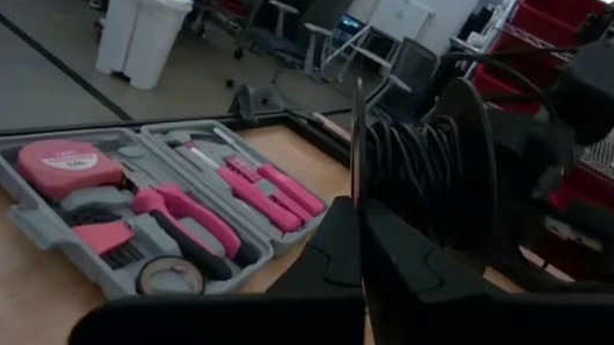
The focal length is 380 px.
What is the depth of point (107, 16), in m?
2.265
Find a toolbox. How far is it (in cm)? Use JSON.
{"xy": [159, 233], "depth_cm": 27.8}
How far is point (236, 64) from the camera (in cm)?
392.3
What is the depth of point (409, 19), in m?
4.571
